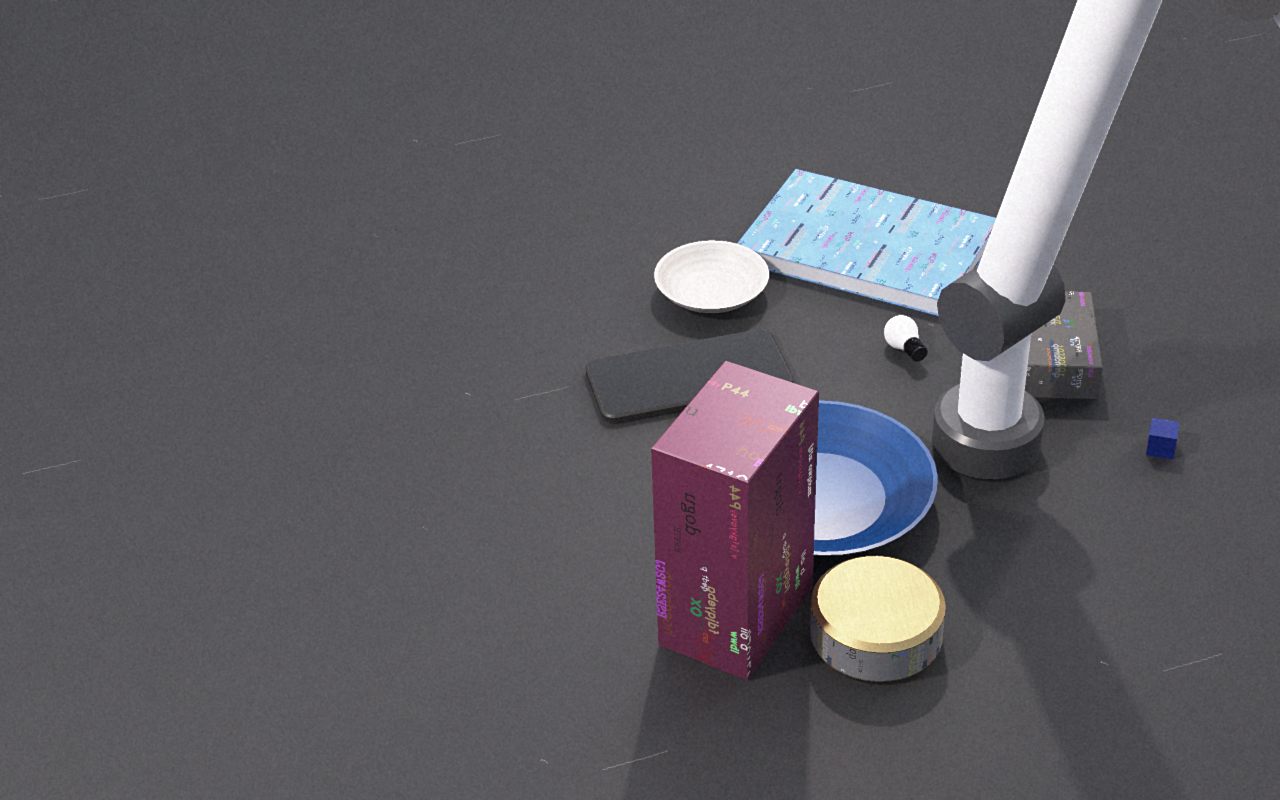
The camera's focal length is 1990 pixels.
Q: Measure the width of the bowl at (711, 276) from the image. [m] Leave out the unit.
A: 0.09
